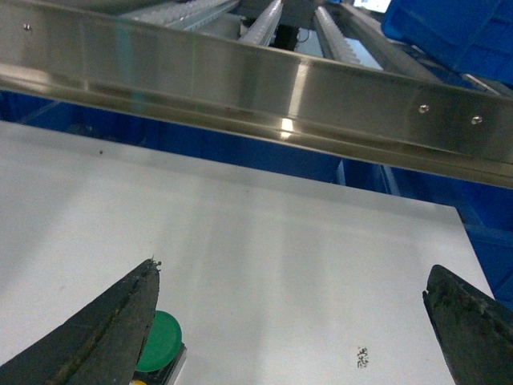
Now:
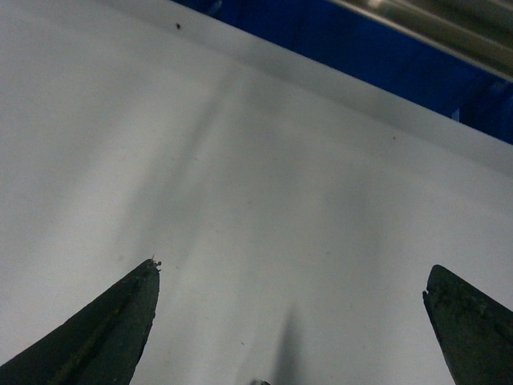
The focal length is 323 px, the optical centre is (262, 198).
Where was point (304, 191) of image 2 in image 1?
[190, 234]
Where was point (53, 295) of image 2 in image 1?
[21, 317]
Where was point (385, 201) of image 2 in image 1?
[245, 232]
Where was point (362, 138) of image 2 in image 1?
[228, 200]
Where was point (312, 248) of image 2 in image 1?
[196, 265]
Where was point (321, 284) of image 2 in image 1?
[202, 285]
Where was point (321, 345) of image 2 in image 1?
[203, 319]
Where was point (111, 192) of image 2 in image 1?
[61, 253]
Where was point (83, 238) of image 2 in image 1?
[43, 282]
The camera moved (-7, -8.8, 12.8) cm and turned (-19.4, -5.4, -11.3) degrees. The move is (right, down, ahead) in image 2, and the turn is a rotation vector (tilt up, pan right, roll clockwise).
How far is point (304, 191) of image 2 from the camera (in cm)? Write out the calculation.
Same point in image 1: (190, 234)
Lens distortion: small
With the camera's turn undone = (190, 234) rotated by (19.4, 5.4, 11.3) degrees = (225, 112)
Disparity in x = 225 - 304 = -79 px
Pixels from centre = 225 - 262 = -37 px
Depth = (focal length * move right - pixels from centre * move ahead) / disparity = (323 * (-7) - (-37) * 12.8) / (-79) = (-2261 - (-473.6)) / (-79) = -1787.4 / (-79) = 22.6 cm
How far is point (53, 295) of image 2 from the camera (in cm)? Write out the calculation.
Same point in image 1: (21, 317)
Lens distortion: small
With the camera's turn undone = (21, 317) rotated by (19.4, 5.4, 11.3) degrees = (67, 159)
Disparity in y = 159 - 295 = -136 px
Pixels from centre = 159 - 198 = -39 px
Depth = (focal length * move down - pixels from centre * move ahead) / disparity = (323 * (-8.8) - (-39) * 12.8) / (-136) = (-2842.4 - (-499.2)) / (-136) = -2343.2 / (-136) = 17.2 cm
